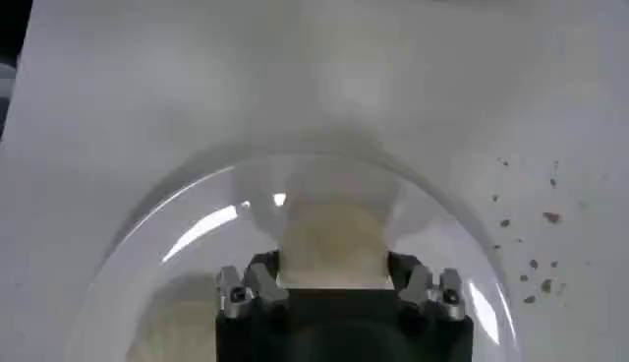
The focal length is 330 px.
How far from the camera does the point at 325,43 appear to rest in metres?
0.275

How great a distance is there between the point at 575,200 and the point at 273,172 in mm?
259

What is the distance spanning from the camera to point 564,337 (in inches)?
10.43

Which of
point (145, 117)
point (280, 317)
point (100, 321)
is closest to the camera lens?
point (280, 317)

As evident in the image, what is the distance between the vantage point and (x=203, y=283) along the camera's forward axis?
0.242 metres

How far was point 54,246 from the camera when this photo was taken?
241mm

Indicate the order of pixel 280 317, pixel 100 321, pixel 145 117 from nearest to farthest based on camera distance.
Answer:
pixel 280 317 → pixel 100 321 → pixel 145 117

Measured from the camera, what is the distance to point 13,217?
0.241 m

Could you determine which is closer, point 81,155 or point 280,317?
point 280,317

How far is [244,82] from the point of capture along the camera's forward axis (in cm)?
26.6

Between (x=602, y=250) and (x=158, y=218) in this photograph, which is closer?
(x=158, y=218)

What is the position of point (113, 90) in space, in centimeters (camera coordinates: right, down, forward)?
(-16.3, -7.6, 25.6)

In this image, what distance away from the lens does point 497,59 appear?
28.5cm

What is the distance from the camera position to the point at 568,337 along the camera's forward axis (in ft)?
0.870

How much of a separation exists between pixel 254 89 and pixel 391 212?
150 millimetres

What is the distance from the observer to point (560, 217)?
10.84 inches

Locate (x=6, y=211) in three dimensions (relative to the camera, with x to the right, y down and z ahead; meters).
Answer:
(-0.233, 0.018, 0.241)

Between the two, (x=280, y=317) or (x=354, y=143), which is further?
(x=354, y=143)

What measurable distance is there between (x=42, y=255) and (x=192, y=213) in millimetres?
116

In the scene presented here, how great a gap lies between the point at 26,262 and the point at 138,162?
10.7 centimetres

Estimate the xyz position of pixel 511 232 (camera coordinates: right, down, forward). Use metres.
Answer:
(0.162, 0.038, 0.271)

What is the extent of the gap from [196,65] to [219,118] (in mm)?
49

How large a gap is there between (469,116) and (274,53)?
0.570 ft
